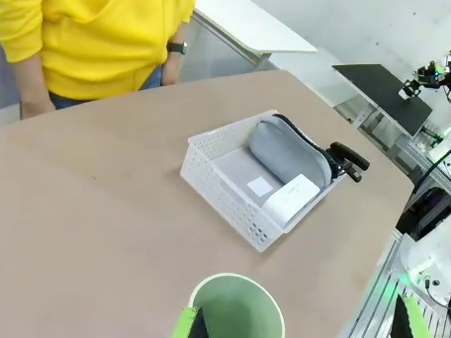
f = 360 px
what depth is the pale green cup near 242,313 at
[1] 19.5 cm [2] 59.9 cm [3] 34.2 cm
[3] 34.2 cm
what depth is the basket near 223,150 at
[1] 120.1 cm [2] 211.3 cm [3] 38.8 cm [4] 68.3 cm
[4] 68.3 cm
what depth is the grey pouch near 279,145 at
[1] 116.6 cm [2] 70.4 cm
[2] 70.4 cm
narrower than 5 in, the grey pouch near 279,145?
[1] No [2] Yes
[2] Yes
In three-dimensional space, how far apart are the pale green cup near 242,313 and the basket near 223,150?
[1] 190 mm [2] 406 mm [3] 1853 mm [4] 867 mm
[2] 406 mm
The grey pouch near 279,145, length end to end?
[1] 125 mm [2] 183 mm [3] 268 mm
[2] 183 mm
